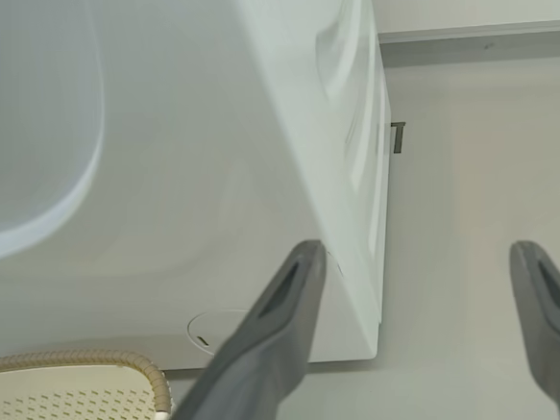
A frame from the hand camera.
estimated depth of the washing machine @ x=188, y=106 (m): 0.252
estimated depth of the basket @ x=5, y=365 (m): 0.412
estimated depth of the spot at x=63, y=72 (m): 0.271
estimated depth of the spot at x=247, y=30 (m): 0.216
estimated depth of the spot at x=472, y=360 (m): 0.425
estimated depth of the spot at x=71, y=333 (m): 0.457
